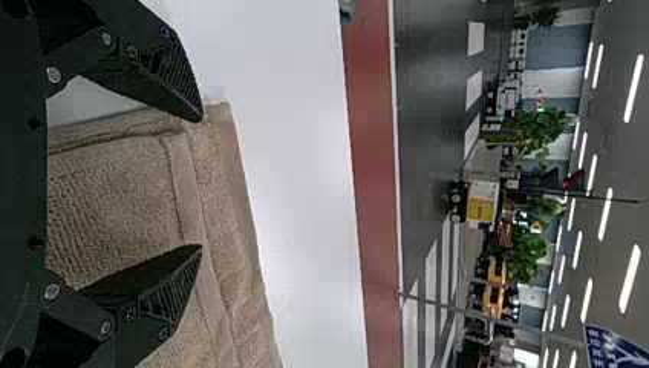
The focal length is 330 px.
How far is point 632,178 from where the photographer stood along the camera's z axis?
5.85 m

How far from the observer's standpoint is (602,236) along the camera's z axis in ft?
23.39

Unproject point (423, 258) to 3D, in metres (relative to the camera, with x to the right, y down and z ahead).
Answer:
(1.260, 0.968, 4.234)

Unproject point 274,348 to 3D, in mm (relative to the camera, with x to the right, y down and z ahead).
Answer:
(-43, 144, 285)

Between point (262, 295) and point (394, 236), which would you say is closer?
point (262, 295)

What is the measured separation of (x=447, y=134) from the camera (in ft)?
15.82

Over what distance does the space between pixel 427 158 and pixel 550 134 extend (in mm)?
5726

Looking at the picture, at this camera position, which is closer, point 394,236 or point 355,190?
point 355,190

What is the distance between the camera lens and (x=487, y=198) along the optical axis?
16.658 feet

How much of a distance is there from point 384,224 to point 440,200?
215.4cm

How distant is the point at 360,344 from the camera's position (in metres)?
0.46

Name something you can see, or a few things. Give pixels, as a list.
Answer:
- stitched band [187, 184]

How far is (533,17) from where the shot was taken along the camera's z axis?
38.284ft

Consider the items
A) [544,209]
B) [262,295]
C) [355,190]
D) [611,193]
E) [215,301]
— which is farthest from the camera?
[544,209]

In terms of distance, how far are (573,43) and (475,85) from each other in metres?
7.97

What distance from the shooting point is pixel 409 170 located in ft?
11.11

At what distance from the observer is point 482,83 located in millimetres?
7487

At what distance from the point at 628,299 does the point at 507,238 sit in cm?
465.4
